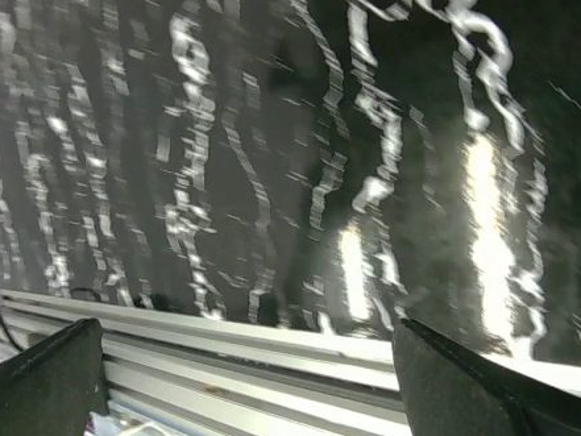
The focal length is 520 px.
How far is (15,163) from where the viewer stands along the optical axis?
0.579 m

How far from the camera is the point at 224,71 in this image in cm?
31.6

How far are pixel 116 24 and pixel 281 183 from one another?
19.8 centimetres

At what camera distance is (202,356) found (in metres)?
0.386

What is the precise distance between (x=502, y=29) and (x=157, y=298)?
310 millimetres

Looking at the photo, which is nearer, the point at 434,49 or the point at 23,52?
the point at 434,49

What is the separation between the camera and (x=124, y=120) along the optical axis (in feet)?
1.317

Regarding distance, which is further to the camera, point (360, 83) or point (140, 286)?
point (140, 286)

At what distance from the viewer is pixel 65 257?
52.7 cm

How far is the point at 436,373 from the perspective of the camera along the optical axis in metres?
0.114

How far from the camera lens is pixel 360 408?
286mm

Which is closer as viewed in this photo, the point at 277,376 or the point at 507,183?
the point at 507,183

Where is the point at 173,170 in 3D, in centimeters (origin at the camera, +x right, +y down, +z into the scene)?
(-8.4, -3.4, 36.8)

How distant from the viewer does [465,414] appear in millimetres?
99

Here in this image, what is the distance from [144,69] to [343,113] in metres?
0.179

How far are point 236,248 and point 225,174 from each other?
0.157 feet

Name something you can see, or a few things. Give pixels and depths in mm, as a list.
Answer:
- metal rail (260,393): 342 mm

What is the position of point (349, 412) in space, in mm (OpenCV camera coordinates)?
(34, 112, 290)
